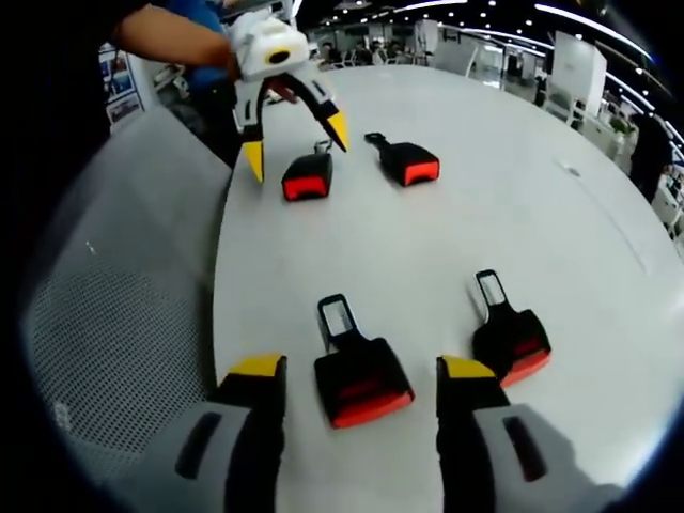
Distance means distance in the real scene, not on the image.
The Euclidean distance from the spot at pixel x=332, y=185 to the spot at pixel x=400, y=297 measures 15.9 cm.
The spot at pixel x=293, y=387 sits 13.4 cm from the camera.
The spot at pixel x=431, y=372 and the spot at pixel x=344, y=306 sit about 7.7 cm from each other.
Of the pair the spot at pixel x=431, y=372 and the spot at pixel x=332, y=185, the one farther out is the spot at pixel x=332, y=185.
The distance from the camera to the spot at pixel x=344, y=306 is 15.7 cm.
